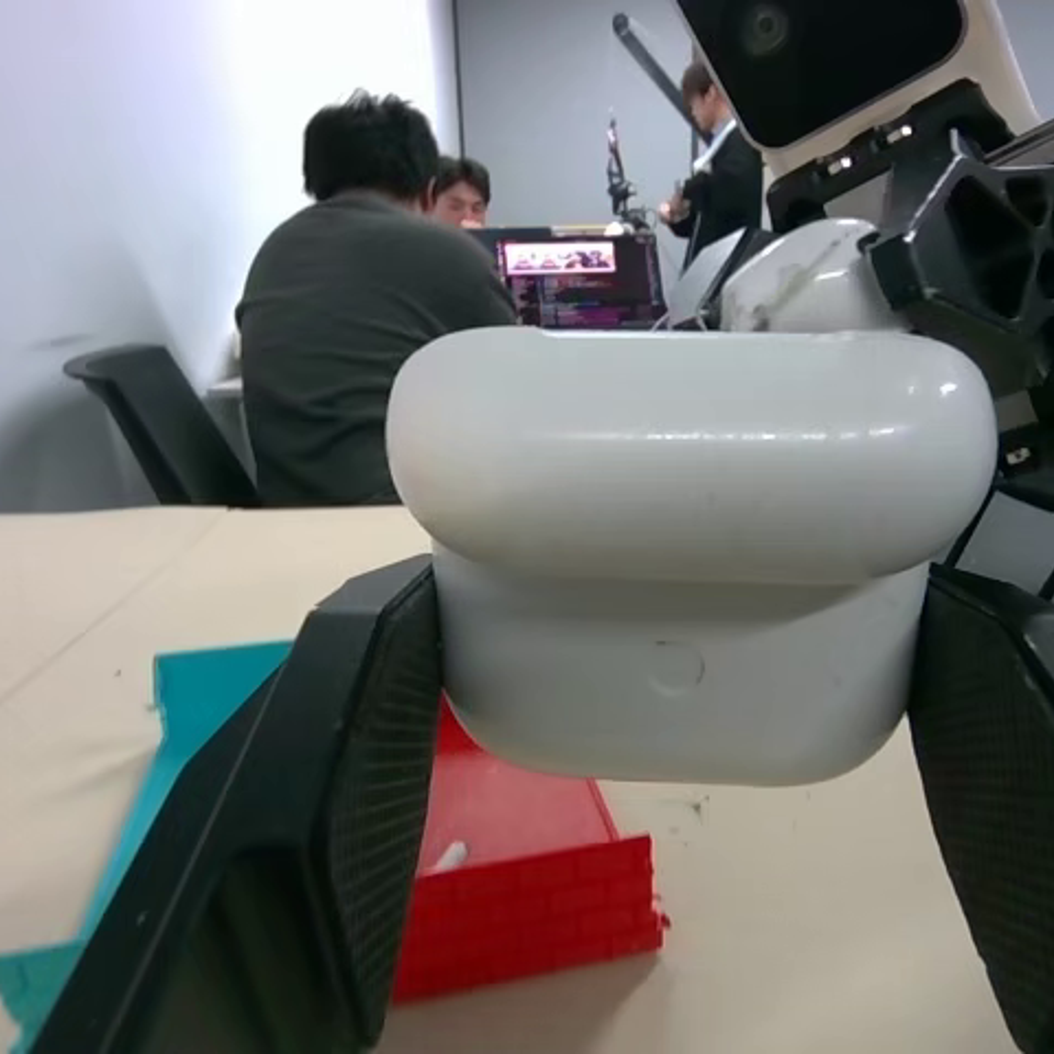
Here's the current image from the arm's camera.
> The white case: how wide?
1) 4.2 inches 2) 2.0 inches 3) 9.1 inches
2
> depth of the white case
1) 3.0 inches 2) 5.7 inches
1
